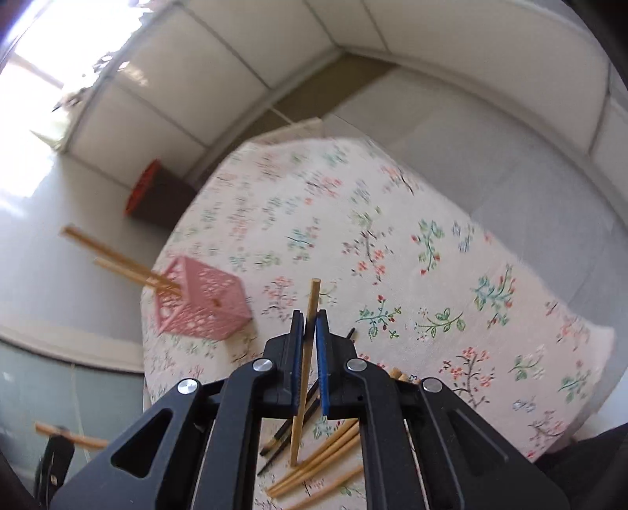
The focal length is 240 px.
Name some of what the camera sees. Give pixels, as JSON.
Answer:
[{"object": "thin bamboo chopstick", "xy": [306, 373]}]

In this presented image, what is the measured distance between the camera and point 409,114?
586 millimetres

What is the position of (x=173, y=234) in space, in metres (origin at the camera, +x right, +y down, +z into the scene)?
(-0.293, -0.054, 0.460)

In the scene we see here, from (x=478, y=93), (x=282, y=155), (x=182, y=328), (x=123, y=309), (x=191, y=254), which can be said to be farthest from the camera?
(x=123, y=309)

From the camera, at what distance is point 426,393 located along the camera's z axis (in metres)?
0.06

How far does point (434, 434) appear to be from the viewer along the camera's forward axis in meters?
0.05

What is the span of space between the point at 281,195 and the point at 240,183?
0.11m

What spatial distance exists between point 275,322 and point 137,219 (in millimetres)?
979

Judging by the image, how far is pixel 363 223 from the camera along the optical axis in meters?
0.26

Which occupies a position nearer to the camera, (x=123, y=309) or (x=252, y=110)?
(x=123, y=309)

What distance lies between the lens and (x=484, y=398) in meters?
0.14

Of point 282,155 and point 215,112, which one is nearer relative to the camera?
point 282,155

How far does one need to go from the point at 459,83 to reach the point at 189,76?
3.257 feet

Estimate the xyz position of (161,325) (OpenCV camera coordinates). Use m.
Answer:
(-0.170, 0.076, 0.233)

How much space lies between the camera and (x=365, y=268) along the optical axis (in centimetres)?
23.7

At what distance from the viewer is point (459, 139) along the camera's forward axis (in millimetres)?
484

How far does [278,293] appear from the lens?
0.28m

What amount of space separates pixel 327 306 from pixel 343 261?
0.05m
